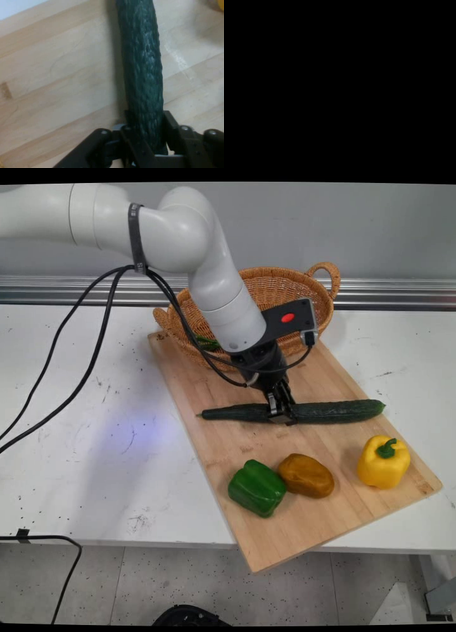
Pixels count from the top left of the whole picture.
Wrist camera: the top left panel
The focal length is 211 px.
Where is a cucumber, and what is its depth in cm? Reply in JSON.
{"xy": [141, 69], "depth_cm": 16.6}
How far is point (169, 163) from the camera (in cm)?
10.4
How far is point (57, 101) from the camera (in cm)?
22.3
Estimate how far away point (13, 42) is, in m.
0.24
